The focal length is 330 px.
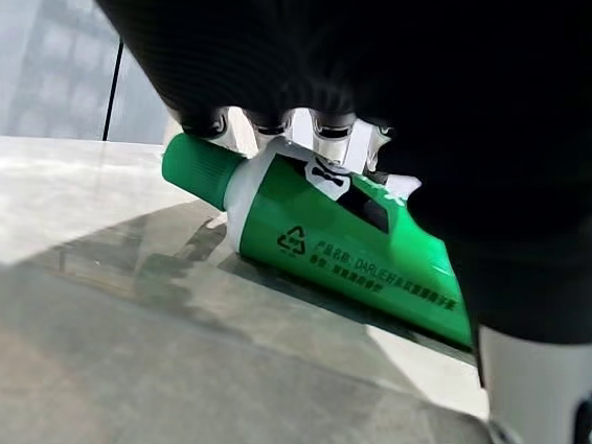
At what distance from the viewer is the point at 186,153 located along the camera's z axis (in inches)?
5.51

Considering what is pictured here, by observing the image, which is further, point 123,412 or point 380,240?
point 380,240

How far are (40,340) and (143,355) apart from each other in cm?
2.1

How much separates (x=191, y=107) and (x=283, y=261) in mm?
64

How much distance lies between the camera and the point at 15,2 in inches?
20.41

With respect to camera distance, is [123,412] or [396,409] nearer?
[123,412]

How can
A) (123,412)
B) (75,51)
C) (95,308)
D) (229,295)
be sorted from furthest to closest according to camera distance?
(75,51), (229,295), (95,308), (123,412)

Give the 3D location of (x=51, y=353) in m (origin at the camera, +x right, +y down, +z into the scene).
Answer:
(-0.050, 0.027, 0.069)

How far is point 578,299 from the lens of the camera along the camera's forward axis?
1.91 inches

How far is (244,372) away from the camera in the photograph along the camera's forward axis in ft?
0.269

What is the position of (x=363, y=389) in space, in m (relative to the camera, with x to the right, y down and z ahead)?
(0.020, 0.049, 0.092)

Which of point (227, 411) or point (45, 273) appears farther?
point (45, 273)

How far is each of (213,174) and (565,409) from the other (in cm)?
13.0

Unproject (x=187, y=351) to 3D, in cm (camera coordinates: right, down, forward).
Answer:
(-2.8, 3.3, 8.4)

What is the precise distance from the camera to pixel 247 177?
131mm

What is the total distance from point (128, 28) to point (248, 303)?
0.082 metres

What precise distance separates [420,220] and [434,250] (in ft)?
0.229

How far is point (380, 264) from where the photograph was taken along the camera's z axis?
12.7cm

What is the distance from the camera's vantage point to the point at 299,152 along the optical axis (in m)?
0.130

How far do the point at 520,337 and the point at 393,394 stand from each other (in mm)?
50

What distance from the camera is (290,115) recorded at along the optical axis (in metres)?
0.118

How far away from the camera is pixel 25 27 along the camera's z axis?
52.5 centimetres

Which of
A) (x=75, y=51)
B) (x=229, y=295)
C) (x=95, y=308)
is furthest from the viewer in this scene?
(x=75, y=51)
